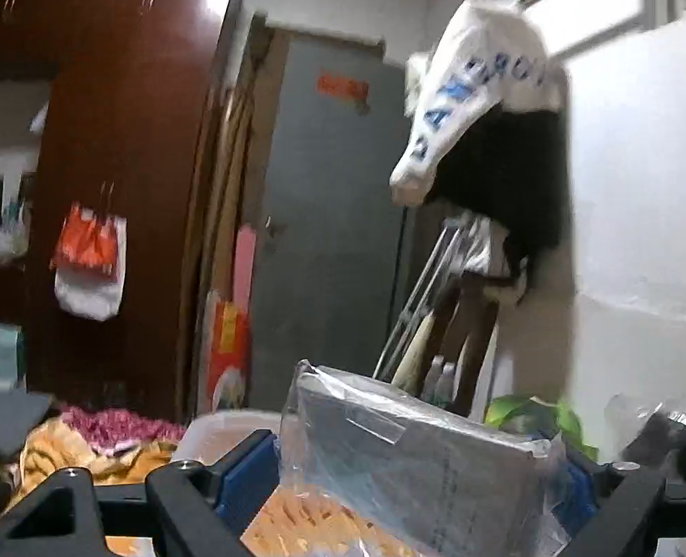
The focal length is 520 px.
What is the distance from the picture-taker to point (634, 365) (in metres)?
0.979

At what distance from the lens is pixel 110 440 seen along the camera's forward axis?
3.463 feet

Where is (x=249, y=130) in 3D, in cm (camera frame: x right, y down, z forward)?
(-51.6, -80.3, 272.4)

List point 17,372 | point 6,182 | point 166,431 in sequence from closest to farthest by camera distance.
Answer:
1. point 166,431
2. point 17,372
3. point 6,182

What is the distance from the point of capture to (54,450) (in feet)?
3.240

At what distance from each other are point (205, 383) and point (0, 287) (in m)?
1.156

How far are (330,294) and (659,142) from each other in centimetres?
196.8

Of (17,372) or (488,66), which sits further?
(17,372)

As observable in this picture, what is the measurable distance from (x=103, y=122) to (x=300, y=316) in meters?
1.403

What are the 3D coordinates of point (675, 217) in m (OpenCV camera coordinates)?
(0.674, -0.139, 0.904)

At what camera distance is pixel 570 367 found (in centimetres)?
121.1

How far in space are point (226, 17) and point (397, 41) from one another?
3.541ft

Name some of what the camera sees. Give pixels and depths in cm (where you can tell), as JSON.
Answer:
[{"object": "white wall", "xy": [682, 164], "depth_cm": 89.3}, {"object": "orange patterned cloth", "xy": [307, 530]}, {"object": "grey door", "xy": [328, 218], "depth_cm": 269.7}]

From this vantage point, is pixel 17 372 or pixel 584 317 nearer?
pixel 584 317

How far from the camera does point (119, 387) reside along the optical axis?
2.229 meters

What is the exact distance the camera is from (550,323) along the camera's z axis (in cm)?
132.5

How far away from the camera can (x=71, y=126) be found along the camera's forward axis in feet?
6.927

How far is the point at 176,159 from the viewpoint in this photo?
2222mm
